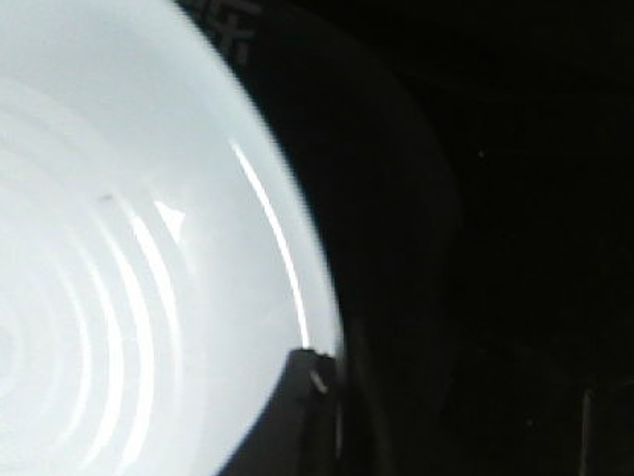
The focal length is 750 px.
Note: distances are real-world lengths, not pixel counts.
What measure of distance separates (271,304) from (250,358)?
12 millimetres

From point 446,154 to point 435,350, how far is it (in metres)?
0.046

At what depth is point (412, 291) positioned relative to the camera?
175mm

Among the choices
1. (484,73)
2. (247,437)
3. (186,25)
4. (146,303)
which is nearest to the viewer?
(247,437)

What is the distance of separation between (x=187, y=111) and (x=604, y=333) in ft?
0.334

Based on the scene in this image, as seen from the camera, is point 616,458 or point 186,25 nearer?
point 186,25

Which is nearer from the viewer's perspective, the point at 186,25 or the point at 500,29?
the point at 186,25

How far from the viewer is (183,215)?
138 millimetres

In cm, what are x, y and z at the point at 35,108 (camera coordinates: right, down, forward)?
(-5.3, -2.5, 14.3)

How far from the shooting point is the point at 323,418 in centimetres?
8.8

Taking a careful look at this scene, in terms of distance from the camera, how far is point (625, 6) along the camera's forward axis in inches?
6.12

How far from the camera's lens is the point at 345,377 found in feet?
0.317

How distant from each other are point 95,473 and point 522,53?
0.412ft

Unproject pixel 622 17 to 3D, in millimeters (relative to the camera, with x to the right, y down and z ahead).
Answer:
(64, -46, 156)

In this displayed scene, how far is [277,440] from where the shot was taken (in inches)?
3.27

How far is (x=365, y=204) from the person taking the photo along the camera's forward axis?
173mm

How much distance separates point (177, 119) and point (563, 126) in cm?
8.5

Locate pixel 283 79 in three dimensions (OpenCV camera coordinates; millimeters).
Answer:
(-8, -37, 174)

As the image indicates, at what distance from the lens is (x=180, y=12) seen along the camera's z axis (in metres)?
0.121

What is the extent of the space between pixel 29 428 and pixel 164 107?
7.4 cm

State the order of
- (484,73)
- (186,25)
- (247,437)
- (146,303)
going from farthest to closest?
(484,73) → (146,303) → (186,25) → (247,437)

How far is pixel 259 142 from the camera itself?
0.120m
